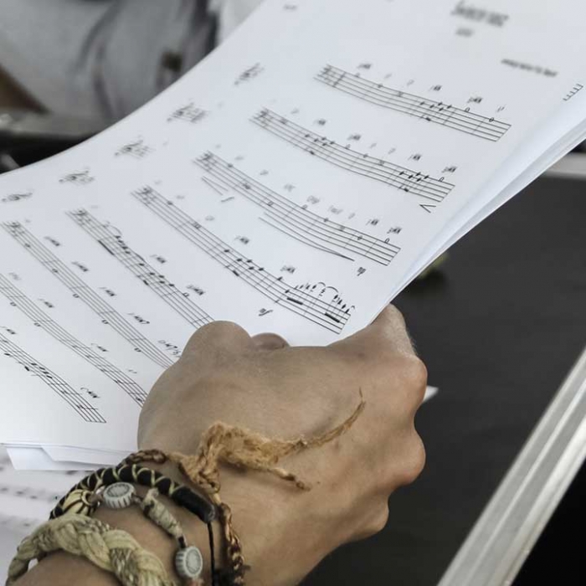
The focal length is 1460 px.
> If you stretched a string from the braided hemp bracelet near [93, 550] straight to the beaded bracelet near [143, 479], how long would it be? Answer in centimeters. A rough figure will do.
4
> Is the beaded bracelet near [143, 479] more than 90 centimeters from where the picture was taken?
No
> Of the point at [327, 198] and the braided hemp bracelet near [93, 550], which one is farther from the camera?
point at [327, 198]
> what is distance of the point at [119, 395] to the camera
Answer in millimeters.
631
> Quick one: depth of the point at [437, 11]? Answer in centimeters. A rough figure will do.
76
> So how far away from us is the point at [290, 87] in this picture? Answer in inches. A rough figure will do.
30
